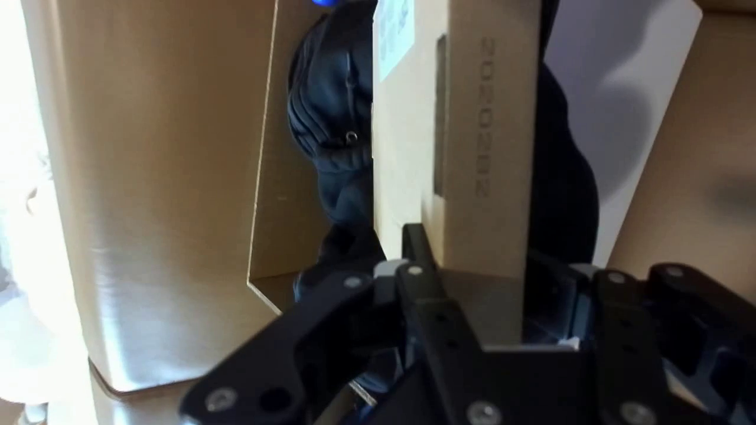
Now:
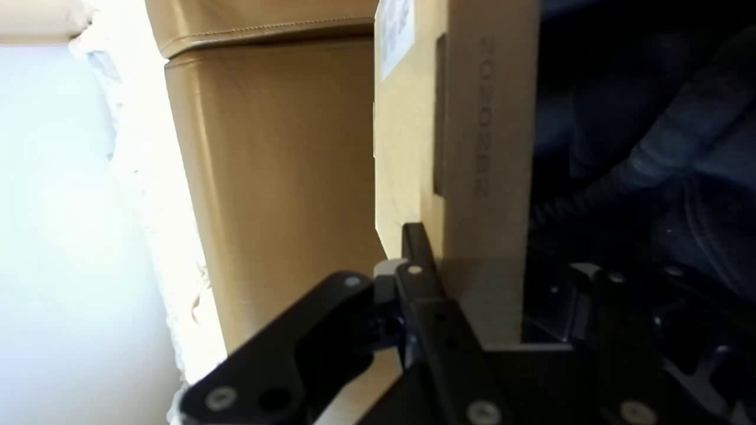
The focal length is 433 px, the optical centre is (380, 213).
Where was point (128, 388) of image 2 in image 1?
out of view
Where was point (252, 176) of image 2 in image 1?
[110, 64]
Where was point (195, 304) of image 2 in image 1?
[30, 196]
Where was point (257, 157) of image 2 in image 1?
[117, 44]
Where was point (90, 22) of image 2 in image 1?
out of view
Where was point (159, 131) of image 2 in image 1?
out of view
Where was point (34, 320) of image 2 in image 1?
out of view
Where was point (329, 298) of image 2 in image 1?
on the gripper
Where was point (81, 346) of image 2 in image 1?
out of view
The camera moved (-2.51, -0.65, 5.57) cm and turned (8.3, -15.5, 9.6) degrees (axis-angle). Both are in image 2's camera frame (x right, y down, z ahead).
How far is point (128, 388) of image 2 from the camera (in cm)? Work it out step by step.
Same point in image 1: out of view, so can't triangulate
Estimated depth ≈ 191.7 cm
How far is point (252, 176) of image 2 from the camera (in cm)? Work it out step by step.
Same point in image 1: (110, 64)
Lens distortion: small
Without the rotation = (110, 64) rotated by (-8.3, 15.5, -9.6) degrees = (245, 175)
Disparity in x = 245 − 252 = -7 px, too small to triangulate
Estimated depth ≈ 45.3 cm
